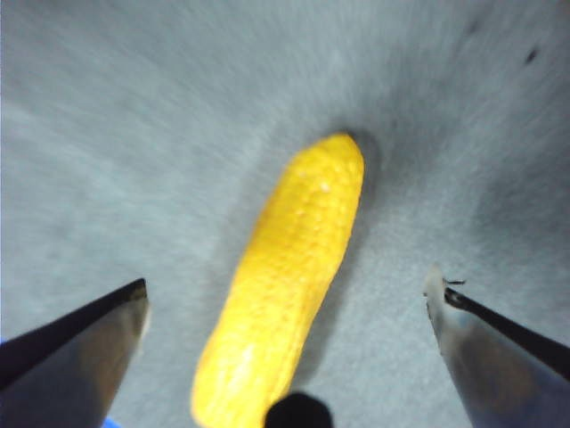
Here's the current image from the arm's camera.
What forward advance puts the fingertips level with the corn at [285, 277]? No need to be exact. 20 mm
